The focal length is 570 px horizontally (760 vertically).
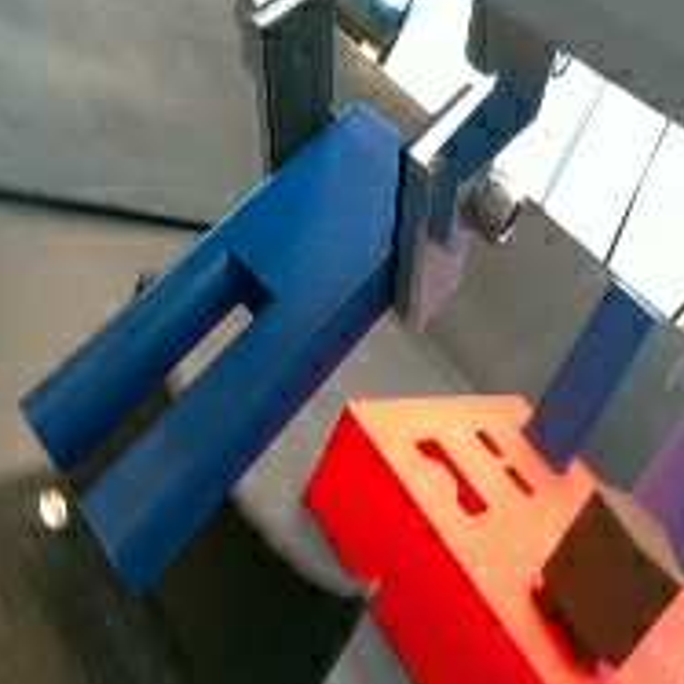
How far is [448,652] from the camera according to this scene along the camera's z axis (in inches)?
9.95

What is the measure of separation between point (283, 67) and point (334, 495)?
7.71 inches

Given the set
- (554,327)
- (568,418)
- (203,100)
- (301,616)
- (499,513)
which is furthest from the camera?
(554,327)

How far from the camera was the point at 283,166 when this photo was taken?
0.470ft

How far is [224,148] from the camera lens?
49.8 cm

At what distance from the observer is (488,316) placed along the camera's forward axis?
584mm

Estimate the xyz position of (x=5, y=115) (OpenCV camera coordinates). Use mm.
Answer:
(-203, -103, 336)

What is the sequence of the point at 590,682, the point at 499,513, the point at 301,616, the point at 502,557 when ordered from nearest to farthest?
the point at 301,616
the point at 590,682
the point at 502,557
the point at 499,513

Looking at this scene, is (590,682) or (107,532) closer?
(107,532)

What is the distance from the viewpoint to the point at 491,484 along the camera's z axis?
0.322 m

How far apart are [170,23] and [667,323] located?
0.473 m

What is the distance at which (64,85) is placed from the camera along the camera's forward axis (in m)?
0.372

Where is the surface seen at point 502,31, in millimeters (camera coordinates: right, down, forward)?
(28, -41, 100)

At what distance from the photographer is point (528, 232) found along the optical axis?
0.574 meters

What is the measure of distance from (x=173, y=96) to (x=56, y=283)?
18.9cm

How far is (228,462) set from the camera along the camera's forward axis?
111 millimetres

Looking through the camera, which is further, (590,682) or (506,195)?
(590,682)

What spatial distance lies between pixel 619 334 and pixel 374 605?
0.212 m

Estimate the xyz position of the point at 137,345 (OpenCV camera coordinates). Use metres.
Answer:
(-0.043, 0.001, 0.118)

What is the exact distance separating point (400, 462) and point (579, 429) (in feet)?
0.544

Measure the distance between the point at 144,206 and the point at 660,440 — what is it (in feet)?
1.489

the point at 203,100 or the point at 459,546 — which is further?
the point at 203,100

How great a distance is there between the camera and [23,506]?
0.201 m
